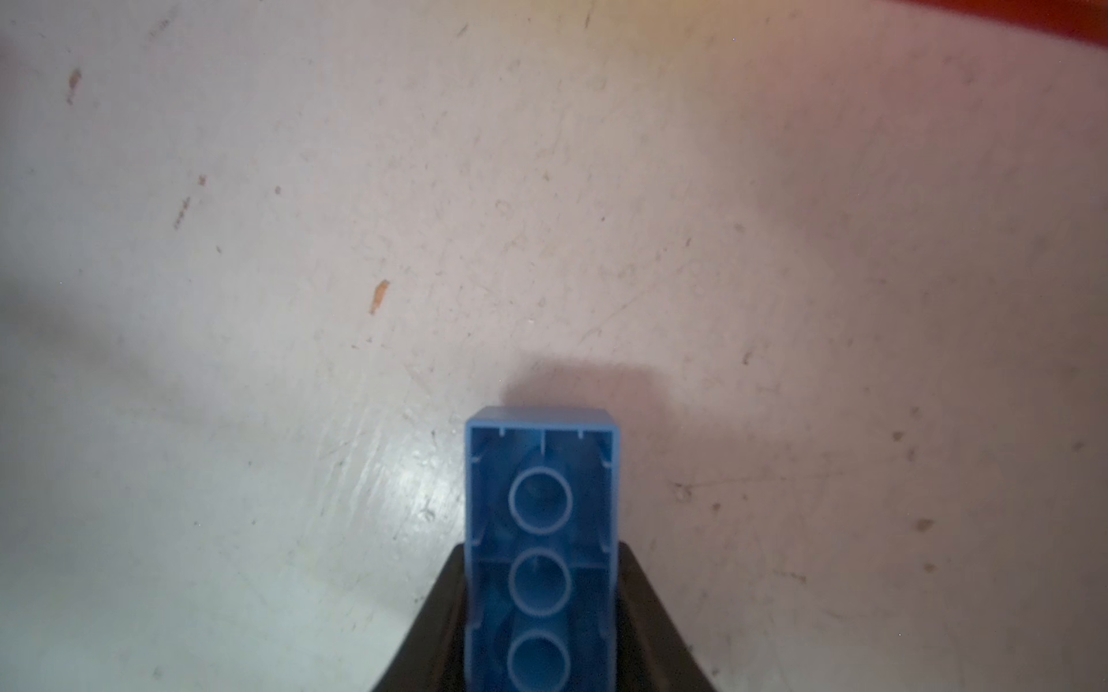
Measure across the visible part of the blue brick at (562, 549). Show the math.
Actual size ≈ 3.1 cm
Edge pixels: (465, 549), (617, 550)
Size in pixels = sqrt((617 - 465)^2 + (550 - 549)^2) = 152 px
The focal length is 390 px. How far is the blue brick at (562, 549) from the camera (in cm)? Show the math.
Distance from the camera = focal length * actual size / size in pixels = 390 * 3.1 / 152 = 8.0 cm
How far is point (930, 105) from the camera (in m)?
0.091
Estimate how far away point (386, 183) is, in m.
0.109
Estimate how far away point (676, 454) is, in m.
0.100
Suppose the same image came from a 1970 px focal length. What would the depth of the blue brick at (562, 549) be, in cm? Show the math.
Distance from the camera = focal length * actual size / size in pixels = 1970 * 3.1 / 152 = 40.2 cm
